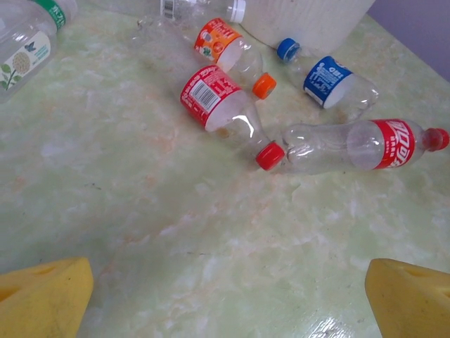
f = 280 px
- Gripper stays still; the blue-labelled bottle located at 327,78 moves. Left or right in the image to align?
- left
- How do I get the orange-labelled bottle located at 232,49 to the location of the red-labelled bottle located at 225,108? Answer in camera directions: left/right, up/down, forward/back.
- left: 9 millimetres / down: 86 millimetres / back: 54 millimetres
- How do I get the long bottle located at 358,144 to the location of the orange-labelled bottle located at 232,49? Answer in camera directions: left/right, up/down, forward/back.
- left: 141 millimetres / up: 121 millimetres / forward: 34 millimetres
